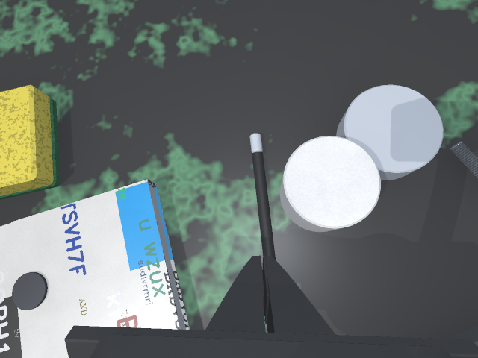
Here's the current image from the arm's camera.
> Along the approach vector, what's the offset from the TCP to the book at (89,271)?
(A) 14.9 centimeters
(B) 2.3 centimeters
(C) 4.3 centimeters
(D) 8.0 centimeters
(B)
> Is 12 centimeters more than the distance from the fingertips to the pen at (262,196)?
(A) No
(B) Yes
(B)
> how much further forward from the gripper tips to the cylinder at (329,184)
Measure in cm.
1.9 centimeters
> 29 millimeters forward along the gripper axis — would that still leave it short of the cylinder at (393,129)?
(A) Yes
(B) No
(A)
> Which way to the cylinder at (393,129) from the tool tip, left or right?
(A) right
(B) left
(A)
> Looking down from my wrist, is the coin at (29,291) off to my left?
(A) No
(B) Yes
(B)
